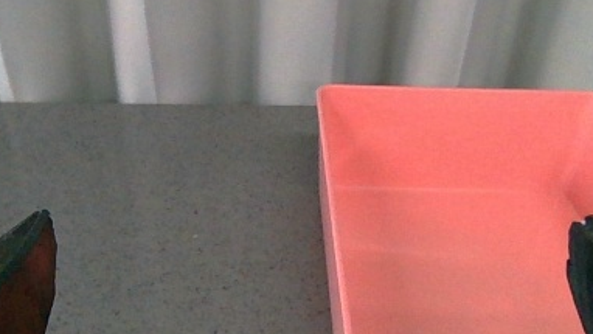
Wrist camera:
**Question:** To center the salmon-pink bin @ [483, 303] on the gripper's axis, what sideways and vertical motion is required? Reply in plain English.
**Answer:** To line the gripper up with the salmon-pink bin @ [483, 303] in its own frame, it should move 16.2 centimetres to the right and 29.0 centimetres down.

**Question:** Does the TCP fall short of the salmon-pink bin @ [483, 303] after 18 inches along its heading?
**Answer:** No.

